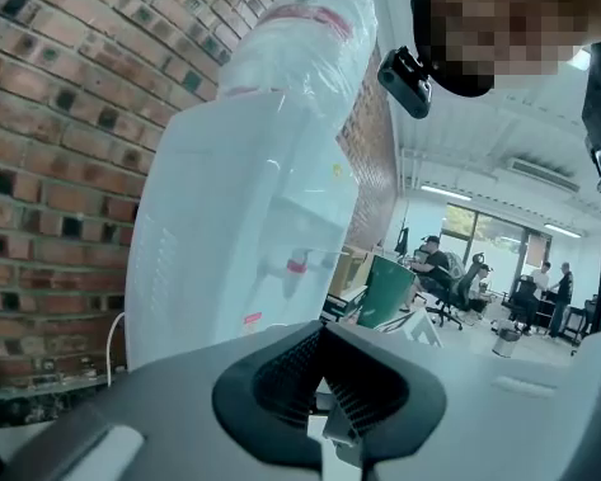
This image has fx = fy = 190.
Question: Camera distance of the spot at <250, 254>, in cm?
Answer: It's roughly 18.0 cm from the lens.

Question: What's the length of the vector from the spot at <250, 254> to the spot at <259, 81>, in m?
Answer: About 0.229 m, straight-line.

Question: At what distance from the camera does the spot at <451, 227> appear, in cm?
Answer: Depth: 373.0 cm.

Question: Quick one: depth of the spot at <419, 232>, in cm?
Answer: Roughly 395.3 cm from the viewpoint.

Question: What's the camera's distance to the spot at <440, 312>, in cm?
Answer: 235.9 cm.

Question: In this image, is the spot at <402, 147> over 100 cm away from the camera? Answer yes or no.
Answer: Yes

